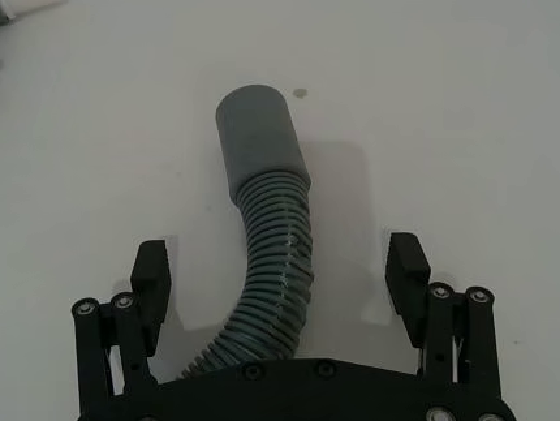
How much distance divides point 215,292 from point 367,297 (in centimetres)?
5.4

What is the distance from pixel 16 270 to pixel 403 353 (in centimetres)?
14.4

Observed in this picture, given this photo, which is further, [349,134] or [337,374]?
[349,134]

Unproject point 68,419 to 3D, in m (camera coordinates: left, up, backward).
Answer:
(0.069, -0.067, -0.164)

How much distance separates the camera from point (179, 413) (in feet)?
0.349

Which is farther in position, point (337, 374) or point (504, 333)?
point (504, 333)

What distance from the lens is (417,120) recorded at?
21.1cm

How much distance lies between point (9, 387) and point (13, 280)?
0.039 meters

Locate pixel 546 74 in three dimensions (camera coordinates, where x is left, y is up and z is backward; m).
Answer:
(-0.113, 0.058, -0.218)

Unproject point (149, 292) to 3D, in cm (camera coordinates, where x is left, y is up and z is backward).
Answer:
(4.2, -2.6, -16.2)

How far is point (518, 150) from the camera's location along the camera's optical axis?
0.203 metres

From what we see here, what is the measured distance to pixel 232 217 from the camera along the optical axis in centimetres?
19.7

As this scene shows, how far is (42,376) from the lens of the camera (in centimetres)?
17.1

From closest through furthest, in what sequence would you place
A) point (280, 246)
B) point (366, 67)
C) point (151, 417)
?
1. point (151, 417)
2. point (280, 246)
3. point (366, 67)

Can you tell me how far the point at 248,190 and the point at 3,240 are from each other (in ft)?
0.348

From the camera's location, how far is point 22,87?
23.0 centimetres

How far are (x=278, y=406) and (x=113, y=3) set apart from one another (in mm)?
220

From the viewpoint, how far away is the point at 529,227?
0.620 ft

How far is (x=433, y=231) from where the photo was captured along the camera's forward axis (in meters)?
0.190

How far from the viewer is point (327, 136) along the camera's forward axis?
0.692 feet

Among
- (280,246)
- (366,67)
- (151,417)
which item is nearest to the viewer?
(151,417)

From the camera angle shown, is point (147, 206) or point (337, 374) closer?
point (337, 374)

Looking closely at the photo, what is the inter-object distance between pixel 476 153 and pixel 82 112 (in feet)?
0.548
